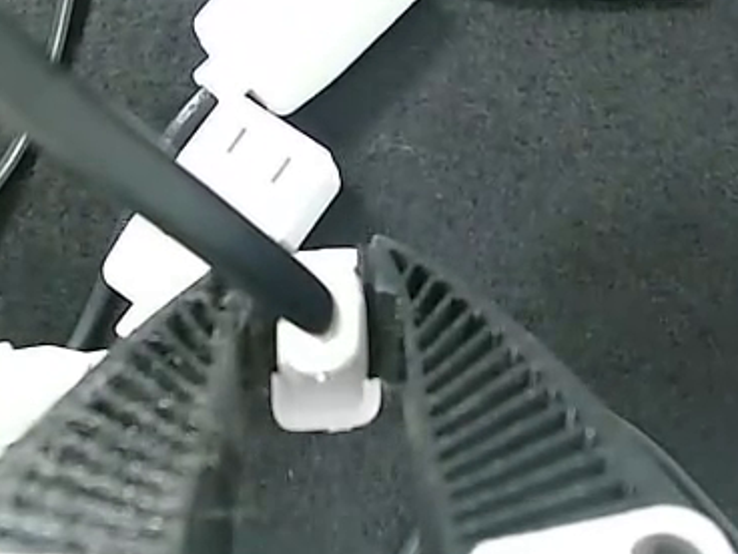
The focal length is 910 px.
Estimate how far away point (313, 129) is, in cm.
21.3
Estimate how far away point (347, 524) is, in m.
0.184
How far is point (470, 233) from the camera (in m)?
0.201
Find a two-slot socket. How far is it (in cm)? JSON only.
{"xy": [261, 169], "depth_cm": 18.7}
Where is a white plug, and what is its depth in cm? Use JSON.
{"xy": [323, 374], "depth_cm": 11.5}
